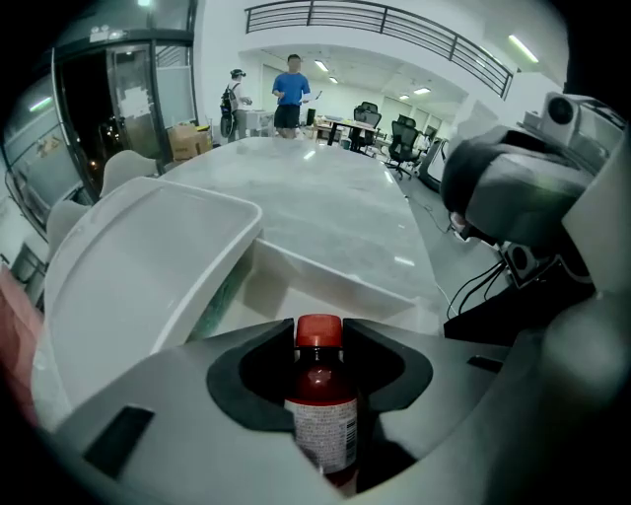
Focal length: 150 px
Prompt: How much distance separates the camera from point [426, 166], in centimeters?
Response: I'd estimate 272.8 centimeters.

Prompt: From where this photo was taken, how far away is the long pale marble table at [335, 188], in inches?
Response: Around 13.3 inches.

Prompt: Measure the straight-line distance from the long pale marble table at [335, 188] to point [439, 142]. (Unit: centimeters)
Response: 382.1 centimeters or so.

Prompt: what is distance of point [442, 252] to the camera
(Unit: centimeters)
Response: 154.5 centimeters or so.

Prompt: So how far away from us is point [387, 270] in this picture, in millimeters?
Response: About 205 millimeters.

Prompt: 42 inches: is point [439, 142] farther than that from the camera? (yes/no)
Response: yes

